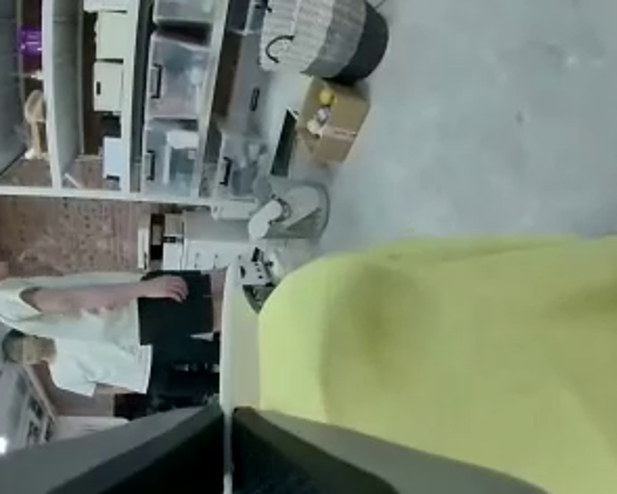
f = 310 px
Question: So how far away from us is the spot at pixel column 323, row 248 in this picture?
Answer: 155.5 centimeters

Question: what depth is the spot at pixel column 467, row 80 at
Answer: 85.0 centimeters

Question: Work out how far the spot at pixel column 404, row 82 is from the camera's viewpoint.
Answer: 108.2 centimeters

Question: depth from camera for the spot at pixel column 172, row 212
Answer: 239.9 centimeters

Question: Estimate depth: the spot at pixel column 224, row 170.
Answer: 170.4 centimeters

Question: depth from camera for the spot at pixel column 387, row 70
Answer: 115.6 centimeters

